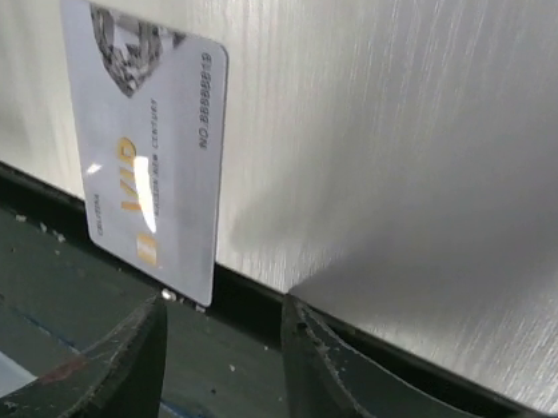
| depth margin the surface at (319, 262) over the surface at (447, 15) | 0.04 m |
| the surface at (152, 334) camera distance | 0.11 m |
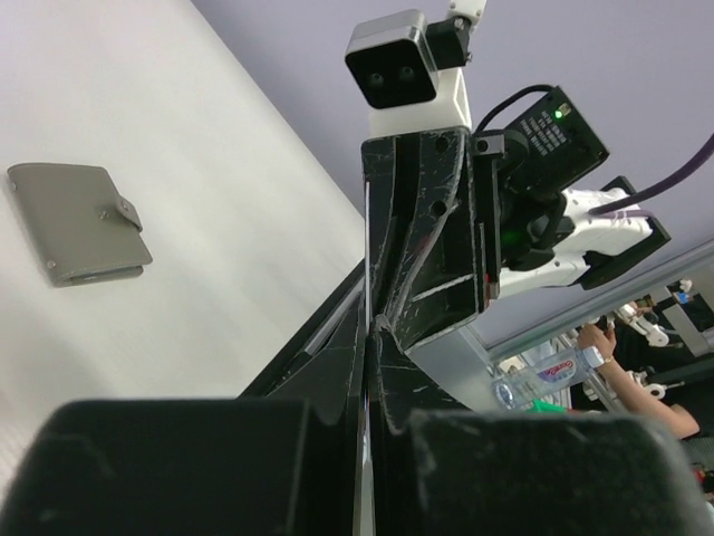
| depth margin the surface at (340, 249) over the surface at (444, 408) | 0.59 m |
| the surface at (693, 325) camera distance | 0.83 m |
